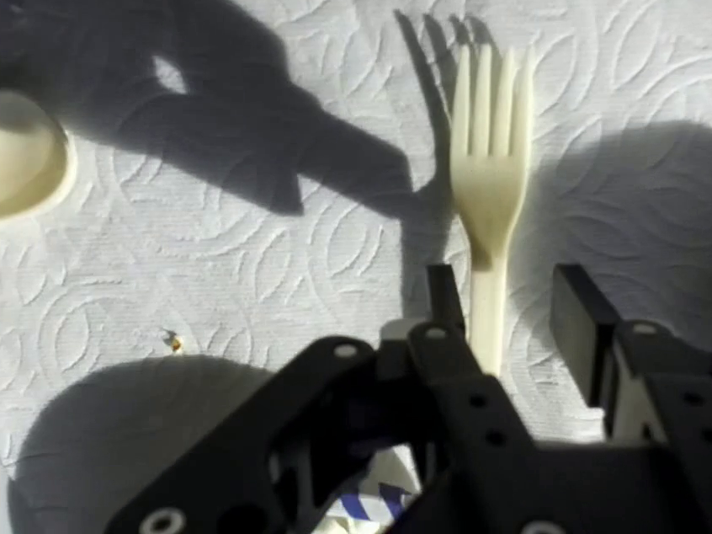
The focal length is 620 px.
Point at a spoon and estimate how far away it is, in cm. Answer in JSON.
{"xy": [0, 164], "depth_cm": 19.7}
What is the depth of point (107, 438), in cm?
22.3
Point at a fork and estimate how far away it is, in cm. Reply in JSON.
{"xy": [490, 128], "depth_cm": 18.7}
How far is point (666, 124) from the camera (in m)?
0.188
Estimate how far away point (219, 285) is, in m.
0.206
